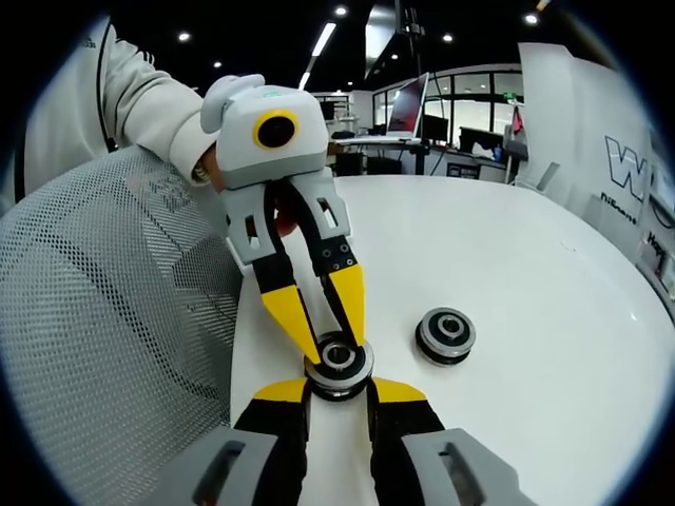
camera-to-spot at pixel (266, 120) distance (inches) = 3.4
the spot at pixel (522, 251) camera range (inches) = 9.4
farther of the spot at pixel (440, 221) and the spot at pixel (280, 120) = spot at pixel (440, 221)
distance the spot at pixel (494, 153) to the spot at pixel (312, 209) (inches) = 100.4
